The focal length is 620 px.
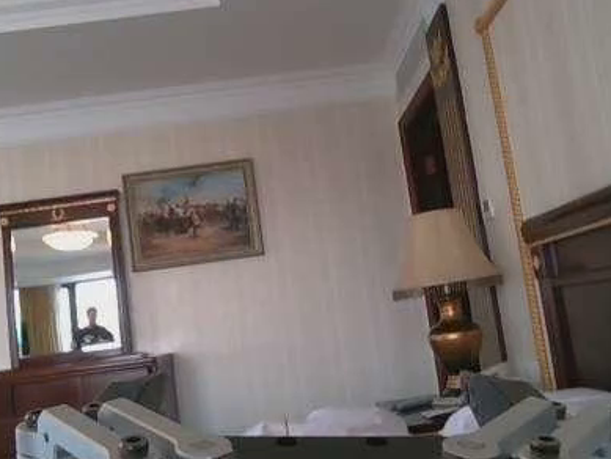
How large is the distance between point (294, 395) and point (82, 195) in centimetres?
172.2

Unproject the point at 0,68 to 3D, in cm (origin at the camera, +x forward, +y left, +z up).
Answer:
(317.2, 159.9, 84.6)

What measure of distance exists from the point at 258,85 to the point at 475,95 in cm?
170.5

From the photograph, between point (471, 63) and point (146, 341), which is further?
point (146, 341)

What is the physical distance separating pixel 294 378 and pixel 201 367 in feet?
1.796

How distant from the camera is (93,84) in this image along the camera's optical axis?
3540 mm

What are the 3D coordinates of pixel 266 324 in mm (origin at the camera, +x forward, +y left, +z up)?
(3634, 236, -562)

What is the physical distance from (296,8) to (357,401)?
7.185 ft

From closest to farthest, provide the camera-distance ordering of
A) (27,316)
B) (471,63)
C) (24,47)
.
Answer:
(471,63) < (24,47) < (27,316)

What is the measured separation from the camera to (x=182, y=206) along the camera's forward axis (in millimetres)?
3718

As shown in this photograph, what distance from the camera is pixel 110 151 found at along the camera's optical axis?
12.310 ft

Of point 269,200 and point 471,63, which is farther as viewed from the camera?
point 269,200

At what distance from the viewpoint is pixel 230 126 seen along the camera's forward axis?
3809 millimetres

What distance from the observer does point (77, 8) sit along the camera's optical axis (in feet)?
9.340

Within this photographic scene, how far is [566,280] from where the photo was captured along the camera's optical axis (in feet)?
5.915

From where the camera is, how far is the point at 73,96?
12.017 ft

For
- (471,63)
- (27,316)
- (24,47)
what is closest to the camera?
(471,63)

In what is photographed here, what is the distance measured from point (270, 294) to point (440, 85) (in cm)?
156.5

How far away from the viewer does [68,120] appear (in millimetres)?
3760

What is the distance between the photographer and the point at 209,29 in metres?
3.138

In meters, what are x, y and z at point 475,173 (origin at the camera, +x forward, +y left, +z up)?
(2.615, -0.711, 0.235)

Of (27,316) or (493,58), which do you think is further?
(27,316)

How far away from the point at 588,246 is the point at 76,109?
310.9 cm
